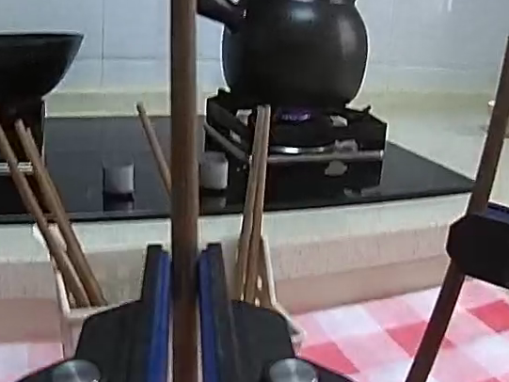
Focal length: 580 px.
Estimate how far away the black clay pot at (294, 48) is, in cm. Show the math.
Actual size ≈ 20.2 cm
Edge pixels: (222, 63), (359, 14)
Apparent size = √((359 − 222)² + (63 − 14)²) = 145 px
Distance = focal length × actual size ÷ apparent size = 580 × 20.2 ÷ 145 = 80.8 cm
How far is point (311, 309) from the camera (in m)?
0.56
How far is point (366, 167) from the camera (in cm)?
74.0
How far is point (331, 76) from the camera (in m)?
0.76
